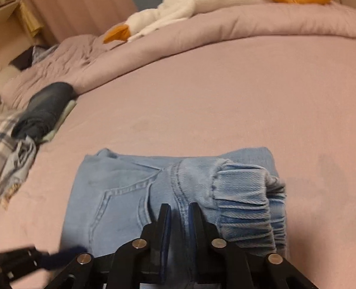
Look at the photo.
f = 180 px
Point <270, 249> and the dark folded garment seen at <44, 110> are 0.595 m apart.
From the camera's viewpoint, the farther of the rolled pink duvet seen at <242, 27> and the dark folded garment seen at <44, 110> is the dark folded garment.
The distance from the camera to point <128, 193> is 0.166 m.
Depth comparison of point <58, 54> and point <116, 245>: the farther is point <58, 54>.
In camera coordinates, point <270, 249> has a depth of 0.083 m.
